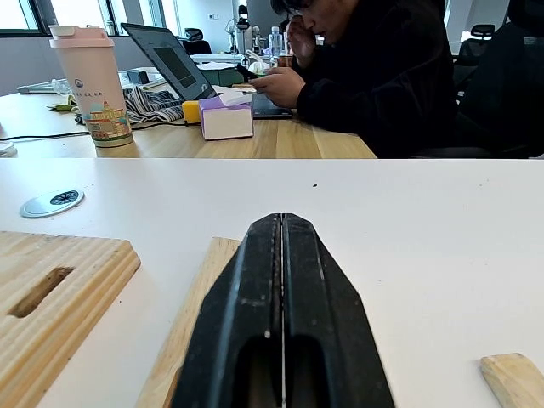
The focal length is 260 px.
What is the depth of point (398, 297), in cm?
18.4
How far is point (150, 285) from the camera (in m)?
0.191
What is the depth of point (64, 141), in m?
0.488
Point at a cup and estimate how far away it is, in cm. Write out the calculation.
Location: (93, 86)
Edge pixels: (72, 92), (117, 73)
Size in the image = sqrt((117 - 72)^2 + (92 - 73)^2) = 49 px
Actual size: about 7.6 cm
Depth = focal length * actual size / size in the image = 260 * 7.6 / 49 = 40.3 cm
